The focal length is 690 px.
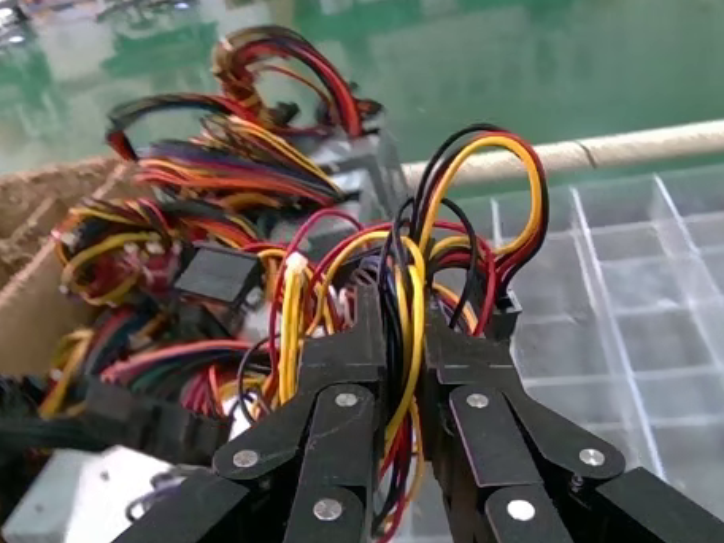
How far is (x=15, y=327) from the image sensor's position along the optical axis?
0.417 m

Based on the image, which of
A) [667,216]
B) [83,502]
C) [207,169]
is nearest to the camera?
[83,502]

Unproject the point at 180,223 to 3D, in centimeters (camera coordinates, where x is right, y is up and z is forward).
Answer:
(-9.2, 2.4, 35.2)

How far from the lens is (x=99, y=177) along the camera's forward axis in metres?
0.596

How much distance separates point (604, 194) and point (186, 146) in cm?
38.3

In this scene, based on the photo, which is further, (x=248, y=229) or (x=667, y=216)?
(x=667, y=216)

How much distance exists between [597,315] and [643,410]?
11.9 cm

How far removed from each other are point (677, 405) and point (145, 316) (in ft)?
1.137

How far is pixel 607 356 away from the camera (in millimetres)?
521

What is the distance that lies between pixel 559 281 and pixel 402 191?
161 mm

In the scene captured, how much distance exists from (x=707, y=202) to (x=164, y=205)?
500mm

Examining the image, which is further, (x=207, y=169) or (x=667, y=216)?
(x=667, y=216)

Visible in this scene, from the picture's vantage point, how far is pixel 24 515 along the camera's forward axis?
12.14 inches

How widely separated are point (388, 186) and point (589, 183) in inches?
8.78

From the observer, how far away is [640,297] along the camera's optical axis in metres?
0.545

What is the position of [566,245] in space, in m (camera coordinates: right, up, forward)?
(0.191, 0.024, 0.653)

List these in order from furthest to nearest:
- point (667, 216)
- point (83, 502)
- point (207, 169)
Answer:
point (667, 216), point (207, 169), point (83, 502)

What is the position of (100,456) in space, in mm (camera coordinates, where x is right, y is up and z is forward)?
(-123, -87, 321)

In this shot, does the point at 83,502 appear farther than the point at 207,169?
No

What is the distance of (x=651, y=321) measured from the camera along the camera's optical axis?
0.536m

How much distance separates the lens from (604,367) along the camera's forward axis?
513mm

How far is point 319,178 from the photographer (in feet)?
1.588

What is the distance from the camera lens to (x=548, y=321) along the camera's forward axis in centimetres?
57.2
